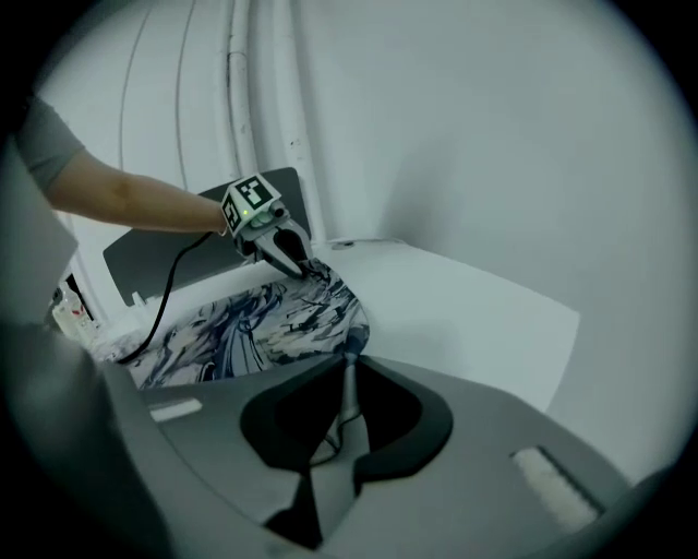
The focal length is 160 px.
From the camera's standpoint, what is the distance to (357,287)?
25.8 centimetres

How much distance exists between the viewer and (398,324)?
0.576 ft

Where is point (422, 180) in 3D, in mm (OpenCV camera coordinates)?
(177, -240, 364)

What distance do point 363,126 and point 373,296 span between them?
640mm

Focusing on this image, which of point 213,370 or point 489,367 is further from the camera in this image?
point 213,370

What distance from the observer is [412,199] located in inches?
16.50

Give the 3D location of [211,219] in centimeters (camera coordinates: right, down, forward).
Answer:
(-26.4, -10.5, 24.4)

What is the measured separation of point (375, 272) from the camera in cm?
29.7

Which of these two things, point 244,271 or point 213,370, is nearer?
point 213,370

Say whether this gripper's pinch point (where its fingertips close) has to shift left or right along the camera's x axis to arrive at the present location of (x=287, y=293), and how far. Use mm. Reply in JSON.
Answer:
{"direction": "left", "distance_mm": 96}

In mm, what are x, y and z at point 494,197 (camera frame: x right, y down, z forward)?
(242, -135, 213)

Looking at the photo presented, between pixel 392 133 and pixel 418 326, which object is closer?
pixel 418 326

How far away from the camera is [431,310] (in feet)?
0.608

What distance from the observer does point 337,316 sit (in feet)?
0.591

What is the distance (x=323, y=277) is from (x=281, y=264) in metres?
0.073

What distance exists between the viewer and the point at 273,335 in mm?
168

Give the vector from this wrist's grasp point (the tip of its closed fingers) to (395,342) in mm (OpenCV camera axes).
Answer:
(50, 13, 48)

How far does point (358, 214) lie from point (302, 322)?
57.9cm

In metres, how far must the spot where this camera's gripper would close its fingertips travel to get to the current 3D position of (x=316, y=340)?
0.056

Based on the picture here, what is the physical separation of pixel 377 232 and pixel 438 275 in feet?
1.381

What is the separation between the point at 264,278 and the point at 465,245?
431mm

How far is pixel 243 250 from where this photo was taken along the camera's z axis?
25.6 cm

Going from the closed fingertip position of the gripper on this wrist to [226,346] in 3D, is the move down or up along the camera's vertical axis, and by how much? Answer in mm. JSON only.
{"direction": "down", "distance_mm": 30}

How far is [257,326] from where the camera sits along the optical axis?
0.184 meters

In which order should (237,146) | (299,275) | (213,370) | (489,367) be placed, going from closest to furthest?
(489,367) < (213,370) < (299,275) < (237,146)

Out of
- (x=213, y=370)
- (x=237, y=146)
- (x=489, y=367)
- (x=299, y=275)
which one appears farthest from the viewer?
(x=237, y=146)

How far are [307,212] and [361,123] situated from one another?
414mm
